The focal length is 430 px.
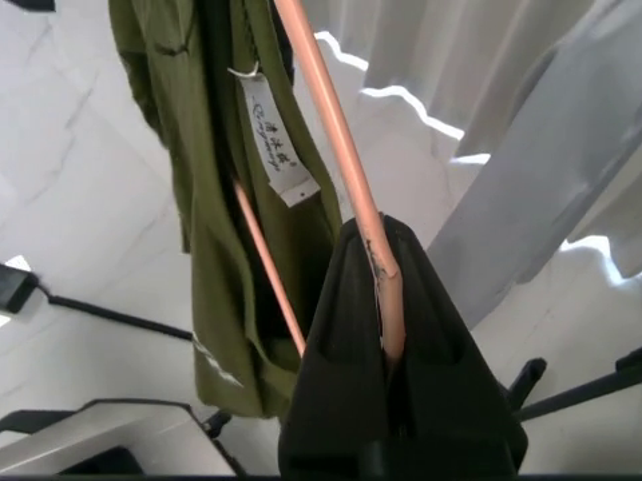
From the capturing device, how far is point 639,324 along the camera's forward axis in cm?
111.8

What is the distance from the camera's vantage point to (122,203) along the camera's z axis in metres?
1.199

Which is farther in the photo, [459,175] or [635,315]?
[459,175]

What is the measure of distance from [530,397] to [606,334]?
0.991 ft

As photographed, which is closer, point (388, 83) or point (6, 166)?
point (6, 166)

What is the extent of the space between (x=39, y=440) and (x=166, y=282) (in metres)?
0.462

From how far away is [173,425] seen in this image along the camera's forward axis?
0.700m

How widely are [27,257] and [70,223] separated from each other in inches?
5.02

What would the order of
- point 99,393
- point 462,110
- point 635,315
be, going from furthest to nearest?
point 462,110 → point 635,315 → point 99,393

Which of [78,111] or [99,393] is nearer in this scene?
[99,393]

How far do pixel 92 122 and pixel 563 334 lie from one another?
149.1 centimetres

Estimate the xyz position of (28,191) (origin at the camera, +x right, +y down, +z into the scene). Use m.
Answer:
(-0.793, -0.133, 1.189)

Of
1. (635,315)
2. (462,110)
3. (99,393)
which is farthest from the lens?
(462,110)

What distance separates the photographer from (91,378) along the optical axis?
950mm

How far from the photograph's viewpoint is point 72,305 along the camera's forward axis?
3.377ft

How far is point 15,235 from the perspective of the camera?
1.114 metres

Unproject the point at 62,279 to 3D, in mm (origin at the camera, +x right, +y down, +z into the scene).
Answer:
(-628, 96, 1063)

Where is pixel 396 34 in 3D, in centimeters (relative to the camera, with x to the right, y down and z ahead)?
(24.0, -65.1, 133.8)

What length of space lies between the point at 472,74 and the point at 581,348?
0.816 m

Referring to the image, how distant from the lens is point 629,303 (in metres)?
1.146

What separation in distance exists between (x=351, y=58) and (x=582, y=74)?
56.49 inches

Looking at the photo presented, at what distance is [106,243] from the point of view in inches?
44.47

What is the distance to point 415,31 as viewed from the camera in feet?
4.333
